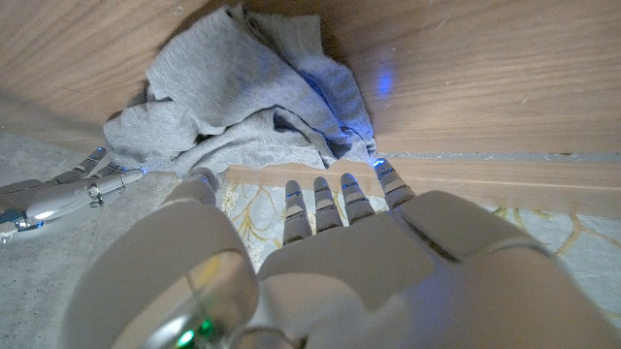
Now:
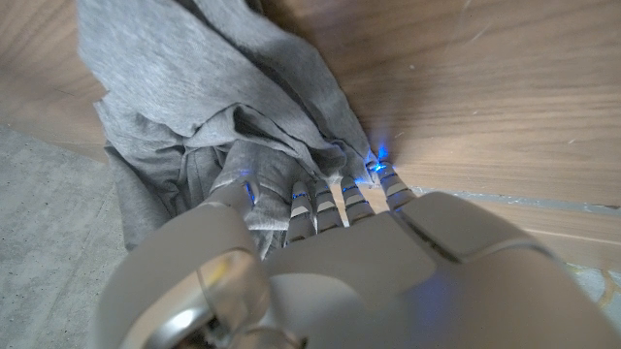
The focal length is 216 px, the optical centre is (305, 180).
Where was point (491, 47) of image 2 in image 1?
[453, 31]
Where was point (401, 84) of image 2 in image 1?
[386, 64]
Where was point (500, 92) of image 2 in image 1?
[464, 65]
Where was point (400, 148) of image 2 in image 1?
[389, 119]
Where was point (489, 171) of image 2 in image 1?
[465, 132]
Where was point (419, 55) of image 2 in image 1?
[399, 40]
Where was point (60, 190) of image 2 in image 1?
hidden
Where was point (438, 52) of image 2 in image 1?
[413, 37]
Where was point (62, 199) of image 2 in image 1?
hidden
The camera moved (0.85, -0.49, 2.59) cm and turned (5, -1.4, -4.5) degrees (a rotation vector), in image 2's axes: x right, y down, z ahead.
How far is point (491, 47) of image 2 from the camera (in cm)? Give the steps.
Match in image 1: (453, 31)
Lens distortion: small, but non-square pixels can throw off triangulation
Estimated depth ≈ 8.2 cm
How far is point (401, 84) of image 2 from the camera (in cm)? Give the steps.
Match in image 1: (386, 64)
Lens distortion: small, but non-square pixels can throw off triangulation
Estimated depth ≈ 10.8 cm
